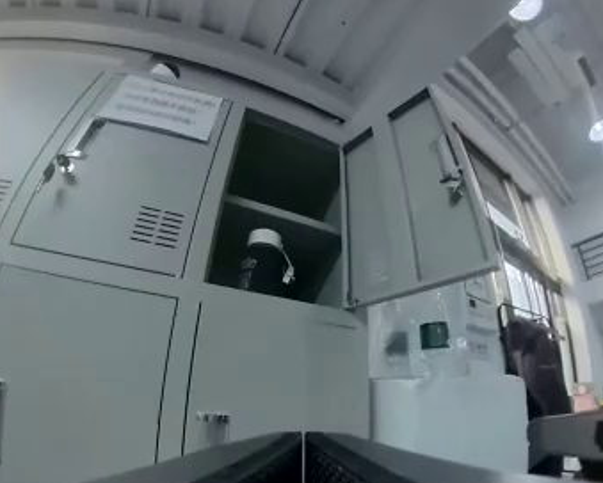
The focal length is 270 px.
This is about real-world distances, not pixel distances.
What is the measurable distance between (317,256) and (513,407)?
0.64 metres

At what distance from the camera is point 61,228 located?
309mm

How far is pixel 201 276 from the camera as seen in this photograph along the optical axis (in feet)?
1.21

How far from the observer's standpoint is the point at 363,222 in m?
0.52

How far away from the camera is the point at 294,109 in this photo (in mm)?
1457

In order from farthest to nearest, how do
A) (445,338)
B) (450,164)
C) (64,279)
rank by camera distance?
(445,338) → (450,164) → (64,279)

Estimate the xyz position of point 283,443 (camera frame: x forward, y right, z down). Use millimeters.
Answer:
(84, -7, 77)

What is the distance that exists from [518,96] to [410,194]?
16.157ft

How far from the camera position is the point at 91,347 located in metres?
0.26

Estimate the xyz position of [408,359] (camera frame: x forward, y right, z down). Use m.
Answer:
(0.580, 0.262, 0.279)

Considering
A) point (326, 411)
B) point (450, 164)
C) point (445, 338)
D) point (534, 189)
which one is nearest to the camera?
point (326, 411)

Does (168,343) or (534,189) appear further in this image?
(534,189)

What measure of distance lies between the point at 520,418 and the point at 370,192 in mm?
689

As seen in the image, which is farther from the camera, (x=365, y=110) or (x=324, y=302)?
(x=365, y=110)

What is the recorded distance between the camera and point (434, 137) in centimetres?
46.0

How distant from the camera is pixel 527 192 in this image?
433.1 centimetres

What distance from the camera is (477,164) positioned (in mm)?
3375

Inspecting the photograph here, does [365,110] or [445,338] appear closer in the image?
[445,338]

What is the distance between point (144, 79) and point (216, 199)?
348 millimetres

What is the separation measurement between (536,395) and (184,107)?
7.167ft

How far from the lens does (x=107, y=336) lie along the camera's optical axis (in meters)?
0.28

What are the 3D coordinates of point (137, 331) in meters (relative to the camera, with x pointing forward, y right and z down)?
(0.296, -0.210, 0.107)

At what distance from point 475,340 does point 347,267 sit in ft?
4.21
